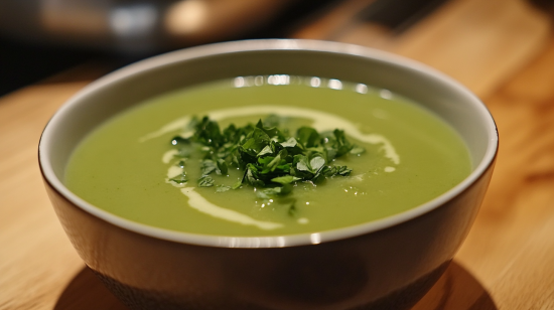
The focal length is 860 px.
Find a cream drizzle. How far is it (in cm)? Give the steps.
Pixel: (258, 110)
Edge pixels: (167, 172), (383, 136)
Size in pixels = sqrt((383 - 167)**2 + (172 - 136)**2) = 219 px
Actual size ~ 8.4 cm
Distance from the camera = focal length * actual size / size in pixels = 860 * 8.4 / 219 = 33.0 cm
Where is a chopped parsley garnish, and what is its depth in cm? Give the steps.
Pixel: (264, 156)
Edge pixels: (177, 152), (363, 152)
Size in pixels = 363 - 177 = 186 px
Actual size ~ 6.3 cm
Distance from the camera = focal length * actual size / size in pixels = 860 * 6.3 / 186 = 29.1 cm
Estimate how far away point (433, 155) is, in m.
0.30
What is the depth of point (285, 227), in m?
0.26
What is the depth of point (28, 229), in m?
0.32
